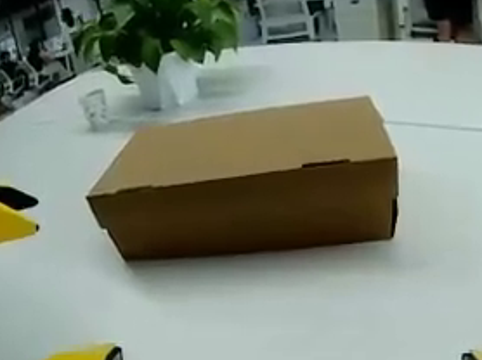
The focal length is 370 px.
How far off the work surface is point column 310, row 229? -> 0.024 m.
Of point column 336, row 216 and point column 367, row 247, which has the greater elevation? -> Point column 336, row 216.
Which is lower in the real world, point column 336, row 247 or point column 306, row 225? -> Point column 336, row 247.
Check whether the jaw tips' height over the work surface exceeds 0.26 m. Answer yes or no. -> No.
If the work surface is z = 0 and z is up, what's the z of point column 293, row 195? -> 0.066 m.
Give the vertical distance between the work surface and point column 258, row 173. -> 0.091 m.
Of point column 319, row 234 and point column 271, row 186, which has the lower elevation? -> Point column 319, row 234.
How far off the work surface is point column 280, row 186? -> 0.076 m.
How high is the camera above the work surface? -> 0.245 m.
